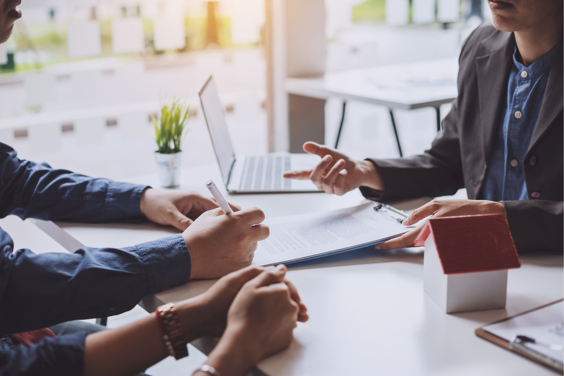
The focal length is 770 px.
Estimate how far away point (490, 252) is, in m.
0.99
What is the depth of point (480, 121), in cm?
148.7
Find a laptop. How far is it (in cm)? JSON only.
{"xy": [250, 165], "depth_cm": 168.5}
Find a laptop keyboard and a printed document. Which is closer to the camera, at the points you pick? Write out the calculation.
Laptop keyboard: pixel (265, 173), depth ≈ 162.2 cm
Printed document: pixel (325, 234), depth ≈ 122.3 cm
Depths: 122.3 < 162.2
Answer: printed document
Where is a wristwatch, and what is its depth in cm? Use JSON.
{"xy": [171, 331], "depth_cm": 98.5}
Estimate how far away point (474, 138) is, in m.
1.49
